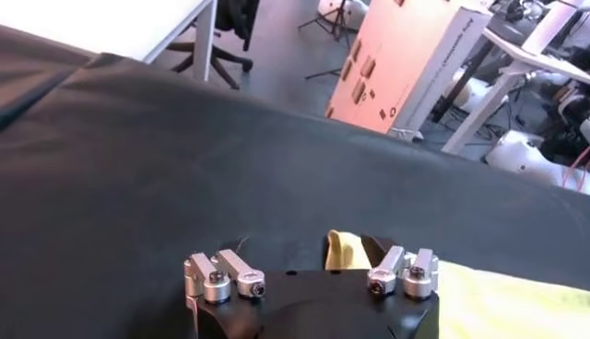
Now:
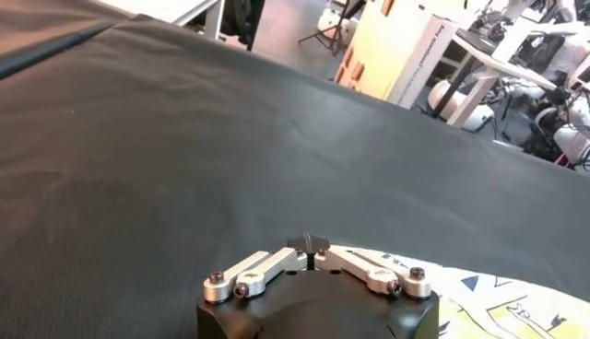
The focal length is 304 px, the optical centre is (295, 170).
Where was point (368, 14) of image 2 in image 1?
[378, 2]
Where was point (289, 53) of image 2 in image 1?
[288, 40]
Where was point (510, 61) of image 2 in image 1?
[542, 52]
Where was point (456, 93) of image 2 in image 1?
[472, 79]
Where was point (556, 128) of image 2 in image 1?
[583, 118]
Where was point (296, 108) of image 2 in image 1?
[322, 190]
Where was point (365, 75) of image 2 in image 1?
[377, 73]
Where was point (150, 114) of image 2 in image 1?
[108, 260]
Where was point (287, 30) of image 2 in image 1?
[286, 15]
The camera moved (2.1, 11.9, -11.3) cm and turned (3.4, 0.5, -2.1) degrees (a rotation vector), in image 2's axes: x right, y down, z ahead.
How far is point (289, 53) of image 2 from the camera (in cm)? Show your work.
In image 1: (288, 40)
Lens distortion: small
Corrected for the turn = (288, 40) rotated by (-3.4, -0.5, 2.1) degrees = (290, 61)
Disparity in y = 61 - 53 = 8 px, too small to triangulate
Depth ~ 283.8 cm
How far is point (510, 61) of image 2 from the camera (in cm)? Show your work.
In image 1: (542, 52)
Lens distortion: small
Corrected for the turn = (542, 52) rotated by (-3.4, -0.5, 2.1) degrees = (536, 82)
Disparity in x = 536 - 510 = 26 px
Pixels from centre = 536 - 295 = 241 px
Depth = (focal length * move right - pixels from centre * move ahead) / disparity = (304 * 2.1 - 241 * (-11.3)) / 26 = (638.4 - (-2723.3)) / 26 = 3361.7 / 26 = 129.3 cm
